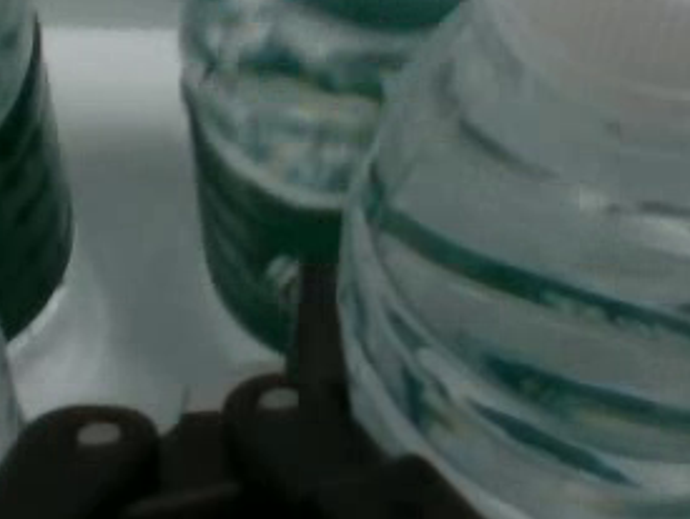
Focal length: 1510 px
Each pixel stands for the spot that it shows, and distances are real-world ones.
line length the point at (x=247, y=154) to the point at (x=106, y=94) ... 136 mm
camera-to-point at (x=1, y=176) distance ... 240 mm
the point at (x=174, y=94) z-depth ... 353 mm
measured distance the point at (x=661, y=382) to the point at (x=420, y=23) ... 65 mm
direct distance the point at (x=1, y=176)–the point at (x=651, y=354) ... 124 mm
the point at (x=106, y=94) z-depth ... 352 mm
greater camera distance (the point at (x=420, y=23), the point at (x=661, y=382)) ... the point at (x=420, y=23)
